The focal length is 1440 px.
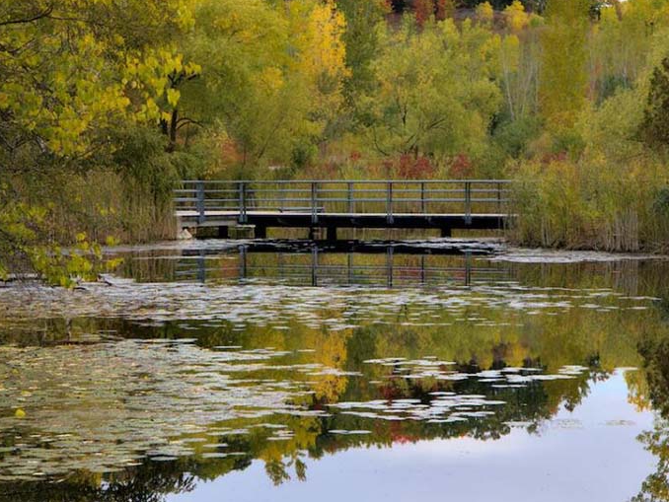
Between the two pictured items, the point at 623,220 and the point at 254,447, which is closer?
the point at 254,447

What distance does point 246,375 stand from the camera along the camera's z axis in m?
12.6

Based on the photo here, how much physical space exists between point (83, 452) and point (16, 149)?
18.0 feet

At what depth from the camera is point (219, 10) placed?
144ft

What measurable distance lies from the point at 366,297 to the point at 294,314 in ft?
8.94

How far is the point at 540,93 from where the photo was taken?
67.5 m

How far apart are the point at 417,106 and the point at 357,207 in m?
16.7

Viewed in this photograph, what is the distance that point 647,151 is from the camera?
30191 millimetres

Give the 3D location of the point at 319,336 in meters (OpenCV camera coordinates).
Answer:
(-0.16, 0.92, 15.48)

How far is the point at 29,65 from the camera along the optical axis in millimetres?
13003

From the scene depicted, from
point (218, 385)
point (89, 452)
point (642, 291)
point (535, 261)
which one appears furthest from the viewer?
point (535, 261)

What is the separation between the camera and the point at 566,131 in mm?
54996

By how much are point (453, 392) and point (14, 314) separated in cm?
790

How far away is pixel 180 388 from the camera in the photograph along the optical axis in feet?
39.0

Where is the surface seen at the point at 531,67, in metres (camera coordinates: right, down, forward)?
(10.06, -9.38, 73.15)

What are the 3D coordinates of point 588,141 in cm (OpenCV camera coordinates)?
(839, -362, 4726)

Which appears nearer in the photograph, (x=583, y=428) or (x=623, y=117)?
(x=583, y=428)

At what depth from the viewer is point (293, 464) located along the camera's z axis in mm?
9106

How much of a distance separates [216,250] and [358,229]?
1021cm

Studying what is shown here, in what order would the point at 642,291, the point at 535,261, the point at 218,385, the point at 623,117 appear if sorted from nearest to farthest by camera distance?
the point at 218,385
the point at 642,291
the point at 535,261
the point at 623,117

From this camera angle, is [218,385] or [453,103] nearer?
[218,385]

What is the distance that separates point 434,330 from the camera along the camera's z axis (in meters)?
16.0

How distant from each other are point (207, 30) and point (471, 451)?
117 feet
